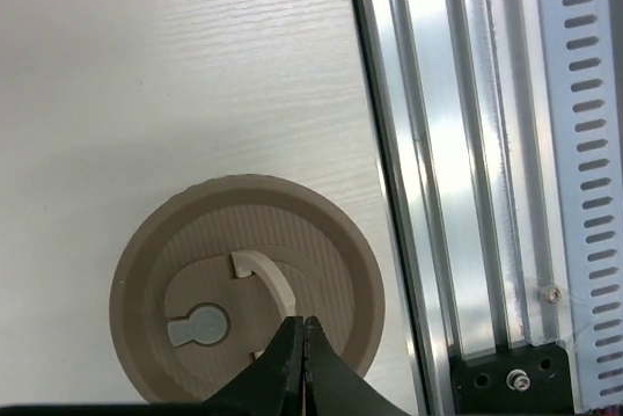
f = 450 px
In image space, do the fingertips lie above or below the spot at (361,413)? above
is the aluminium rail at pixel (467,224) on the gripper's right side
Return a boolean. true
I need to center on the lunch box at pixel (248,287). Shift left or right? left
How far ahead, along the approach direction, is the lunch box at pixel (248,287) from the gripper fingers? 3.3 centimetres
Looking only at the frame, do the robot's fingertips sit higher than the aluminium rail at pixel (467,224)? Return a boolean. false
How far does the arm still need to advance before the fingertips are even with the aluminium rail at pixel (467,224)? 10.5 centimetres
